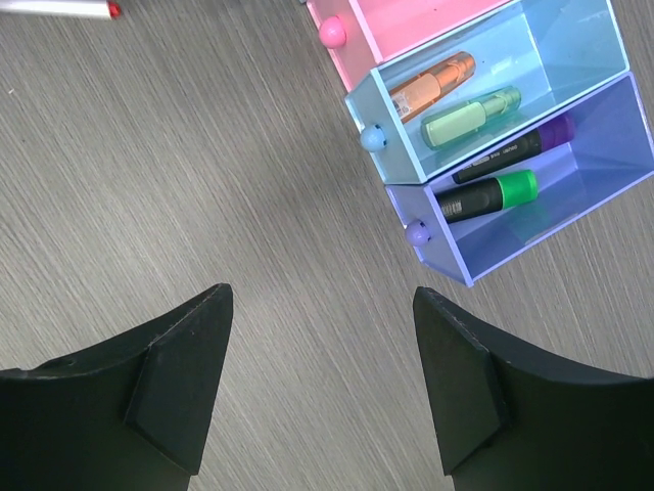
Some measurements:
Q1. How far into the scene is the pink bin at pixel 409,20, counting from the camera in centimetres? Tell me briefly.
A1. Depth: 30.2 centimeters.

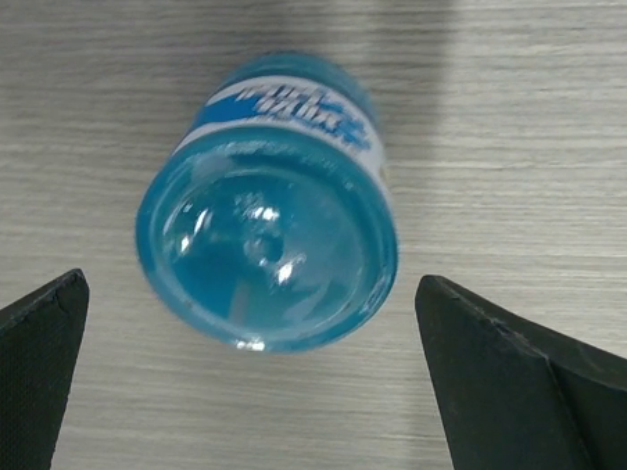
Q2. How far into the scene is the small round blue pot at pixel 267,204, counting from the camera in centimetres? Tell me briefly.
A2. Depth: 12.5 centimeters.

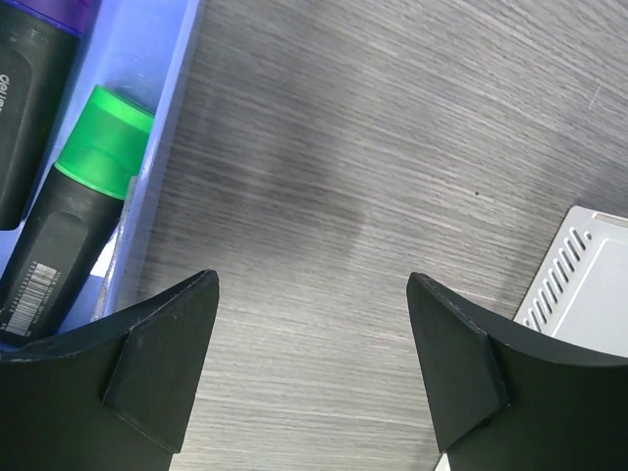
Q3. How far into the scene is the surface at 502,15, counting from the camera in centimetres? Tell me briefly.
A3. Depth: 17.3 centimeters.

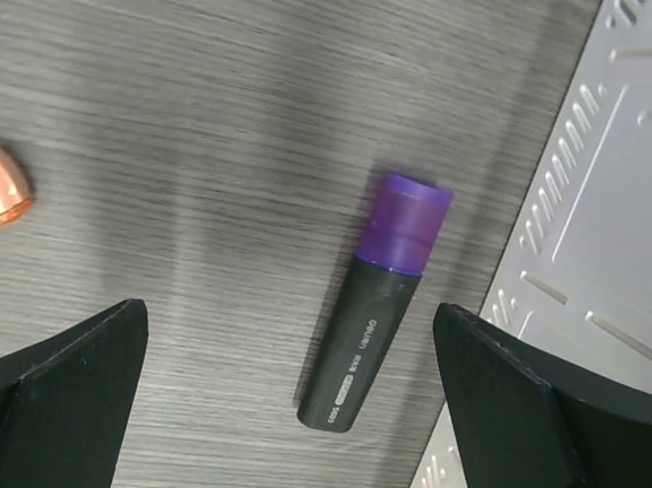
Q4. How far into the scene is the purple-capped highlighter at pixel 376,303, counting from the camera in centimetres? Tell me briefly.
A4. Depth: 18.7 centimeters.

